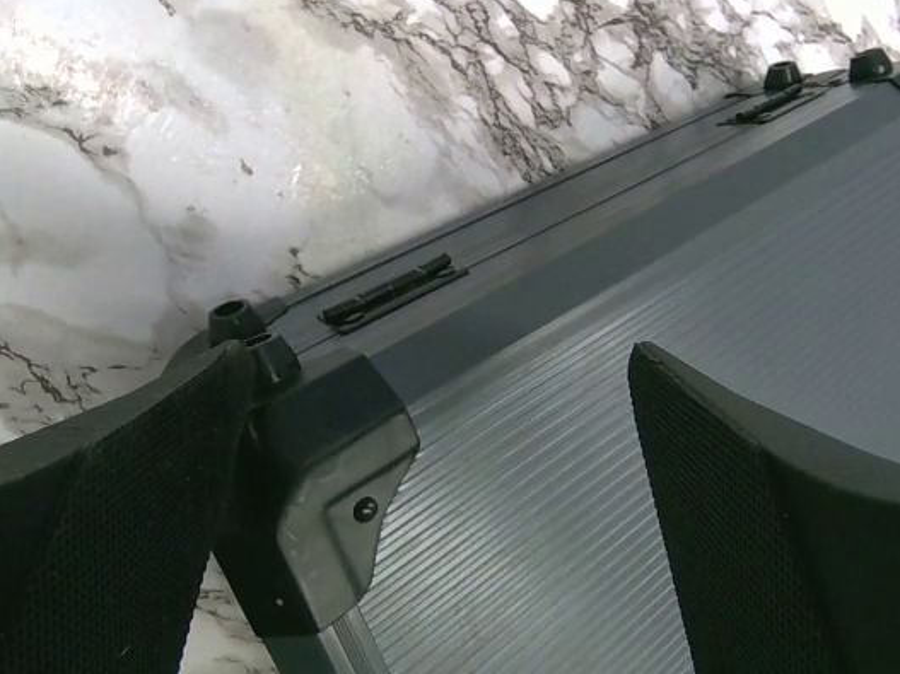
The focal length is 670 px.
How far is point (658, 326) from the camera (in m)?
0.198
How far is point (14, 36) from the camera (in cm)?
18.4
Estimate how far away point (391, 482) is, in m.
0.154
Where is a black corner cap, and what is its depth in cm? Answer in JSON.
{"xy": [332, 444], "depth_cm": 14.6}
